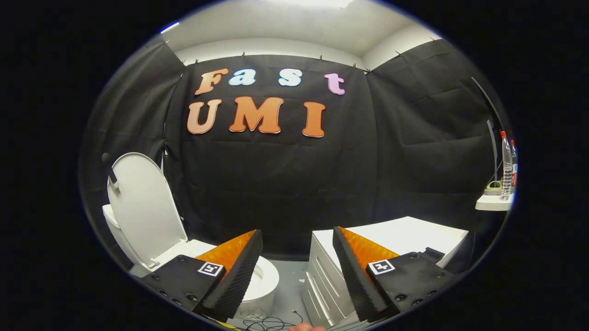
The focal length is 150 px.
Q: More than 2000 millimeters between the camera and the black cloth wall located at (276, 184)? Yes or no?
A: no
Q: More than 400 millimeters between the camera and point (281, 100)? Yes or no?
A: yes
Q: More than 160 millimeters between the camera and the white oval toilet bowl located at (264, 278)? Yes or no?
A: yes
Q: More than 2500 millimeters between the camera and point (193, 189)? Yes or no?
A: no
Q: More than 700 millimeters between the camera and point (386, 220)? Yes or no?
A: yes
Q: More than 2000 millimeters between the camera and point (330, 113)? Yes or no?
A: no
